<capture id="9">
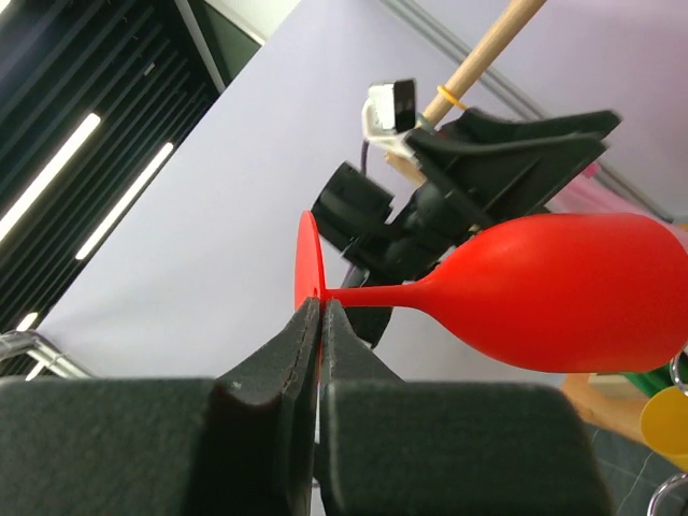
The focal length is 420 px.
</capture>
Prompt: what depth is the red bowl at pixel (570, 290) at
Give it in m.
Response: 0.13

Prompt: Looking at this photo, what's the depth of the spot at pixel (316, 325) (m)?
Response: 0.12

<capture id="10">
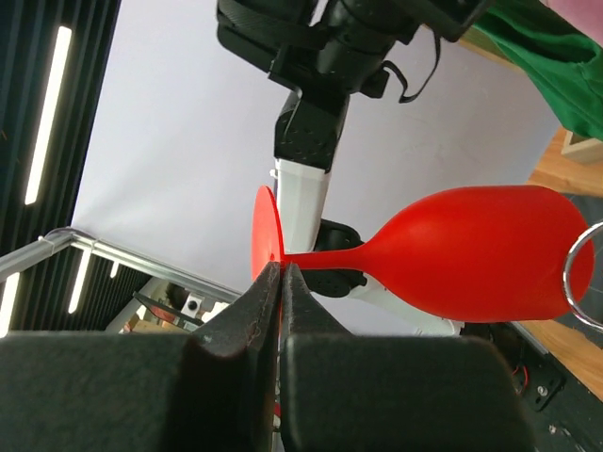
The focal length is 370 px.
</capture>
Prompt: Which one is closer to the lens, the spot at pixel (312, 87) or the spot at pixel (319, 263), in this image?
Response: spot at pixel (319, 263)

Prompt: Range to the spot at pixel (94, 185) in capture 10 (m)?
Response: 0.85

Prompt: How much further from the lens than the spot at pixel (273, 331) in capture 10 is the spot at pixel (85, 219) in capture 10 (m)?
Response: 0.79

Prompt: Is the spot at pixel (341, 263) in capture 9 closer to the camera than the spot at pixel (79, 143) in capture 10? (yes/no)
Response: yes

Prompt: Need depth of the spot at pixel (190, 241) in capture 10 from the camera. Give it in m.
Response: 0.88

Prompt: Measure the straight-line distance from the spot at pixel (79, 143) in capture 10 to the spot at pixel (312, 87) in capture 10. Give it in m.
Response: 2.90

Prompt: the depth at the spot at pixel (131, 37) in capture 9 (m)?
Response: 2.18

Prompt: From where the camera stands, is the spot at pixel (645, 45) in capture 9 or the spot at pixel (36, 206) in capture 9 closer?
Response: spot at pixel (645, 45) in capture 9

